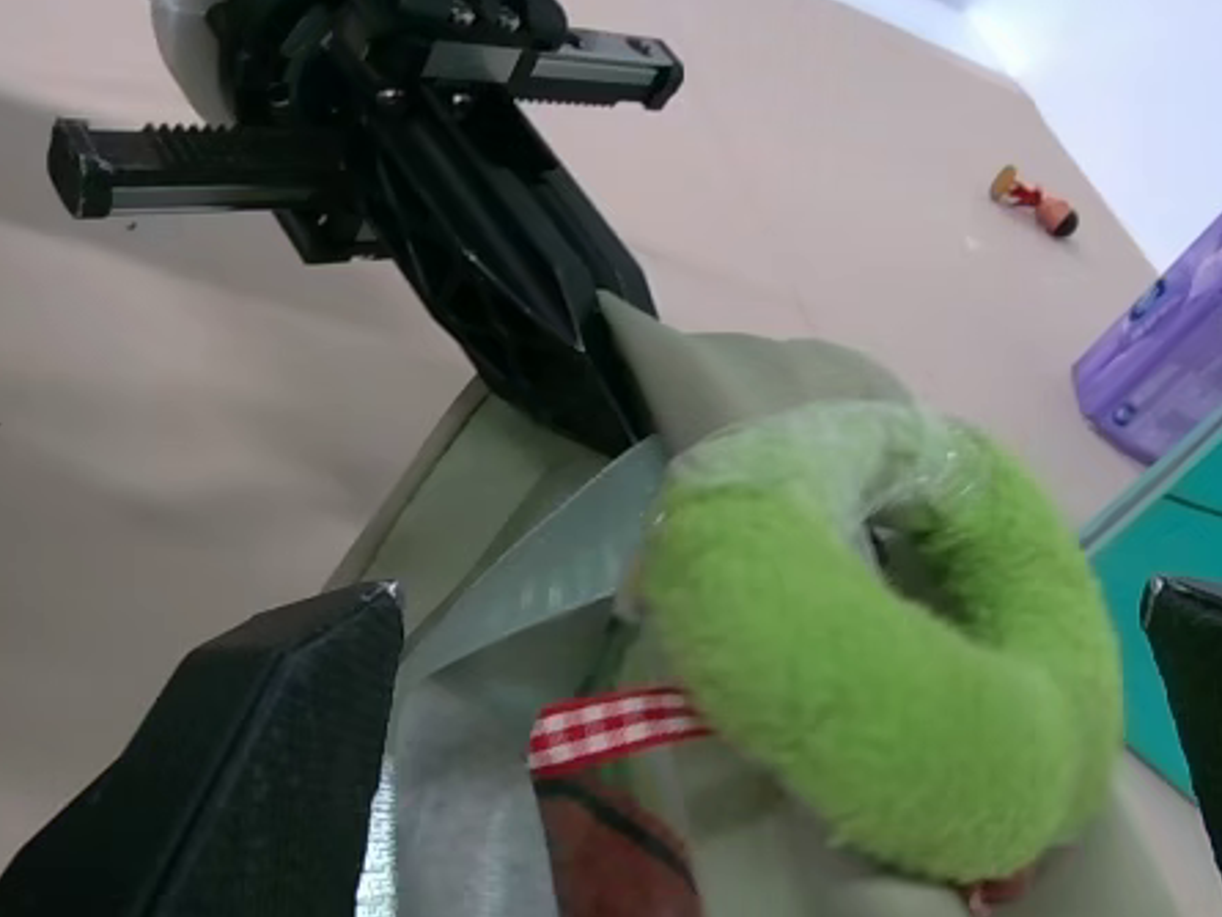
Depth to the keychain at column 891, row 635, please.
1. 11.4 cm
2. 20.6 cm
1.
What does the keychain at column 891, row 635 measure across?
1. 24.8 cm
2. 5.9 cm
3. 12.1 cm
2.
